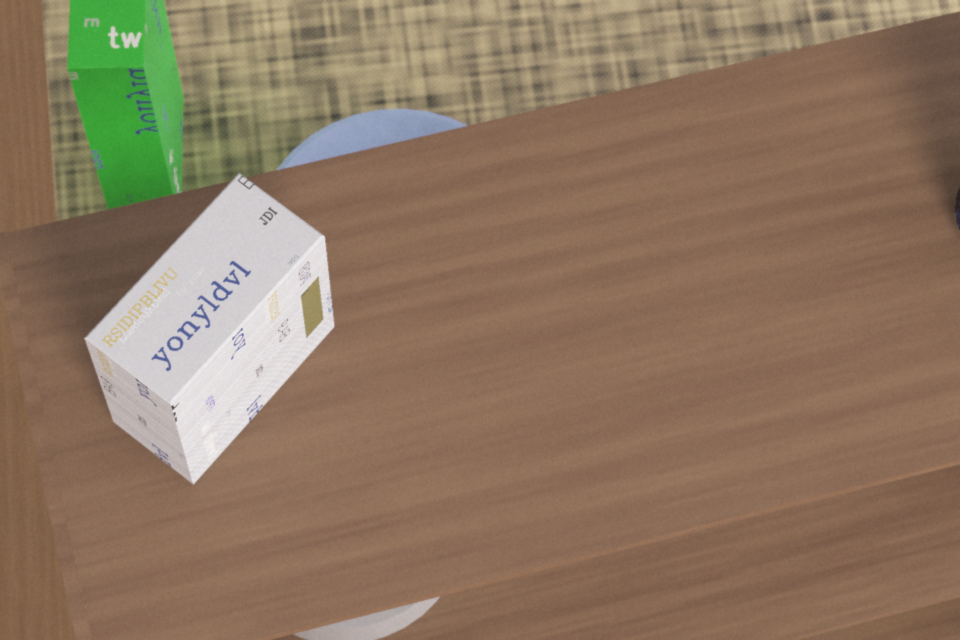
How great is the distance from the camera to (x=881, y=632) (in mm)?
1295

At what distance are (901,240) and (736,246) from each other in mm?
63

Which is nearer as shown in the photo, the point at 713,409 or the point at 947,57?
the point at 713,409

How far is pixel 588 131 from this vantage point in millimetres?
955

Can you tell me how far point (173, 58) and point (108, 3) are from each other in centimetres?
13.9

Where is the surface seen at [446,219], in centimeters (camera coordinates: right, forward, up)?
(-1.3, 94.0, 3.8)

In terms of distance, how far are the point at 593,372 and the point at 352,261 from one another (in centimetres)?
10.0

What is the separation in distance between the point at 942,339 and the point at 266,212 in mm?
260

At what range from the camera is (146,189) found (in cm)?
134.1

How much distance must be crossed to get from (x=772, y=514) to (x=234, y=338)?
355mm

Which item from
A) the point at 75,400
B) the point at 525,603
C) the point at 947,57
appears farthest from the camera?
the point at 525,603

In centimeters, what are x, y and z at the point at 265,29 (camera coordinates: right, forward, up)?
(-12.5, 144.0, 16.9)

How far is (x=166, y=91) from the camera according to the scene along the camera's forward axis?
1.326 meters

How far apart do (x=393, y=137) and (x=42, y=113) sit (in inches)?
35.79

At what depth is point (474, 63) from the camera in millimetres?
1433

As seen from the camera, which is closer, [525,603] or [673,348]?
[673,348]

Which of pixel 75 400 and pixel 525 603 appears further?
pixel 525 603

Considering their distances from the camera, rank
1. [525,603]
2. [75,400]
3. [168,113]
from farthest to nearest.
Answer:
[168,113]
[525,603]
[75,400]

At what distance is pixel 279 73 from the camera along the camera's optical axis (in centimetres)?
142.9

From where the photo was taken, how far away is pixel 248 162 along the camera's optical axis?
4.613ft

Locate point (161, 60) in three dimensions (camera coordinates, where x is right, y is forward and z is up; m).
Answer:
(-0.168, 1.304, 0.137)

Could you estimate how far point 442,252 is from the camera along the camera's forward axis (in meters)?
0.934

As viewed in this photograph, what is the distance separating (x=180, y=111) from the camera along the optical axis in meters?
1.402
